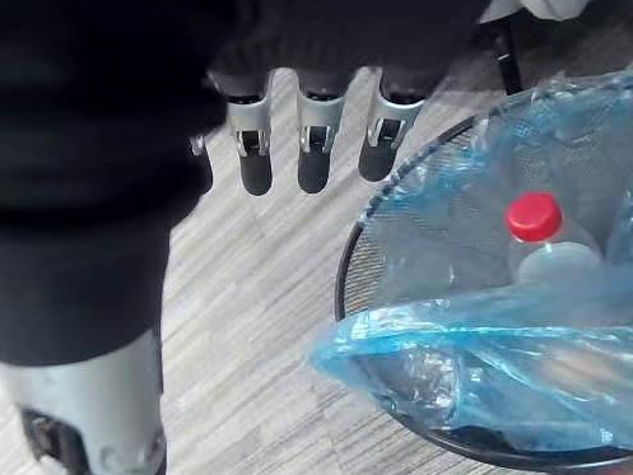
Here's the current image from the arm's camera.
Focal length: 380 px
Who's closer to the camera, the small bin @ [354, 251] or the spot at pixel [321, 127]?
The spot at pixel [321, 127] sits closer.
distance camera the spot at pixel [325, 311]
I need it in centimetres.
Depth: 63.7 centimetres.
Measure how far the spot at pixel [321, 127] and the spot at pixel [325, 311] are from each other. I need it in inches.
They're about 19.4 inches apart.
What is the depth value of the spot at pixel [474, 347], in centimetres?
The camera is 18.0 centimetres from the spot at pixel [474, 347].
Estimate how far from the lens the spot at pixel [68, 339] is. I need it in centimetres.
The depth is 5.5 centimetres.
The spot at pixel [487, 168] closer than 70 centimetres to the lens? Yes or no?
Yes
